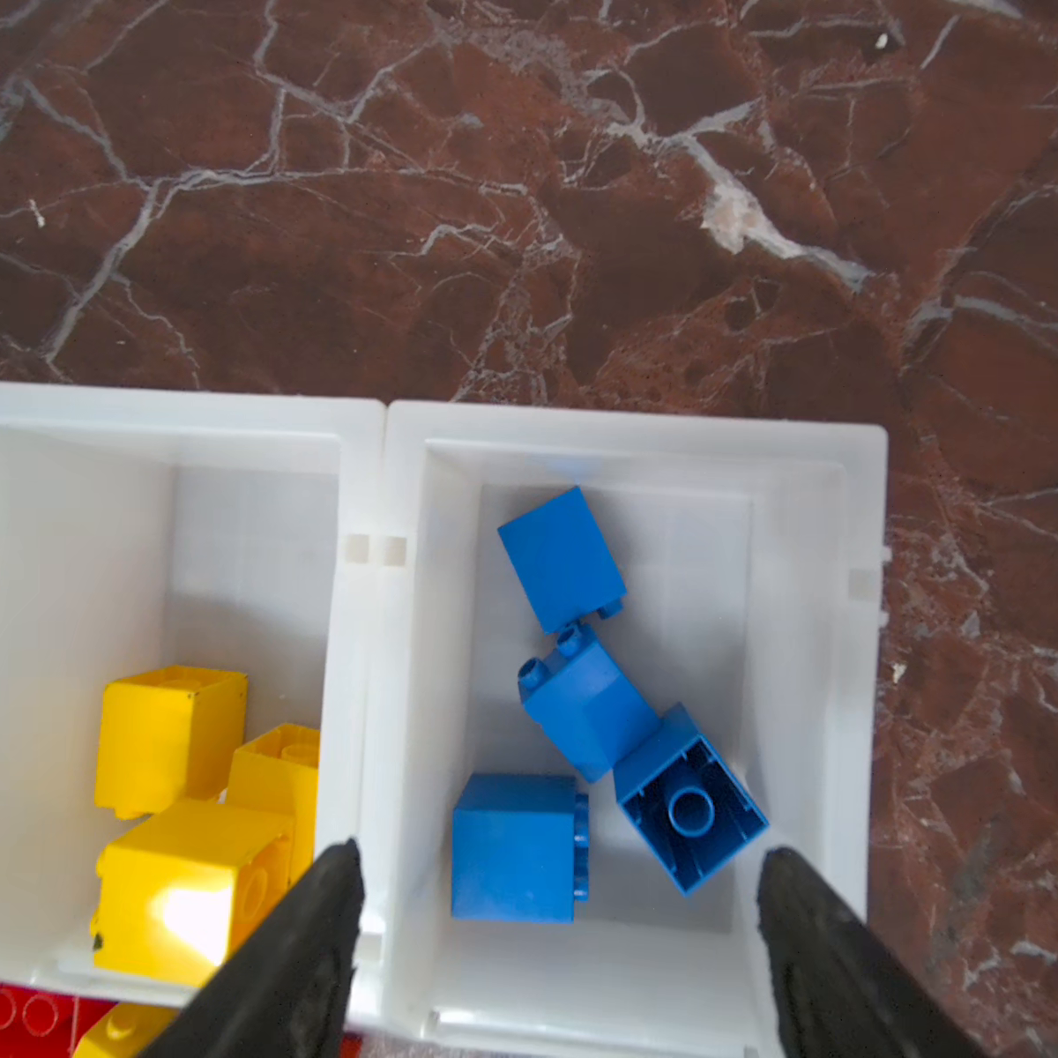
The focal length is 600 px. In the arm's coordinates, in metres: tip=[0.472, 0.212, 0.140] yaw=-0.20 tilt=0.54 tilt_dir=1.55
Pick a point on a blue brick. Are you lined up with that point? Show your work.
Blue brick: at (583, 699)
Where the gripper would land: (580, 716)
Error right in the picture: about 0.001 m
Error up in the picture: about 0.005 m
Picture right, in the arm's axes = (cos(yaw), sin(yaw)) = (cos(-0.20), sin(-0.20)) = (0.980, -0.199)
Picture up, in the arm's axes = (-sin(yaw), cos(yaw)) = (0.199, 0.980)
Move = error right * picture right + error up * picture up = 0.001 * (0.980, -0.199) + 0.005 * (0.199, 0.980) = (0.002, 0.005) m
New position = tip + move = (0.472, 0.212) + (0.002, 0.005) = (0.474, 0.217) m
Distance to move = sqrt(0.002^2 + 0.005^2) = 0.005 m
Lined up (within 0.02 m)? 0.005 < 0.02, so yes
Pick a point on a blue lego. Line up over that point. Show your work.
Blue lego: at (689, 806)
Where the gripper would land: (580, 716)
Error right in the picture: about 0.033 m
Error up in the picture: about -0.023 m
Picture right, in the arm's axes = (cos(yaw), sin(yaw)) = (cos(-0.20), sin(-0.20)) = (0.980, -0.199)
Picture up, in the arm's axes = (-sin(yaw), cos(yaw)) = (0.199, 0.980)
Move = error right * picture right + error up * picture up = 0.033 * (0.980, -0.199) + (-0.023) * (0.199, 0.980) = (0.028, -0.029) m
New position = tip + move = (0.472, 0.212) + (0.028, -0.029) = (0.500, 0.183) m
Distance to move = sqrt(0.028^2 + (-0.029)^2) = 0.040 m
Lined up before the move (within 0.02 m)? 0.040 >= 0.02, so no
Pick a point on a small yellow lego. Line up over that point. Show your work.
Small yellow lego: at (195, 872)
Where the gripper would land: (580, 716)
Error right in the picture: about -0.102 m
Error up in the picture: about -0.031 m
Picture right, in the arm's axes = (cos(yaw), sin(yaw)) = (cos(-0.20), sin(-0.20)) = (0.980, -0.199)
Picture up, in the arm's axes = (-sin(yaw), cos(yaw)) = (0.199, 0.980)
Move = error right * picture right + error up * picture up = -0.102 * (0.980, -0.199) + (-0.031) * (0.199, 0.980) = (-0.106, -0.010) m
New position = tip + move = (0.472, 0.212) + (-0.106, -0.010) = (0.366, 0.202) m
Distance to move = sqrt((-0.106)^2 + (-0.010)^2) = 0.106 m
Lined up before the move (within 0.02 m)? 0.106 >= 0.02, so no
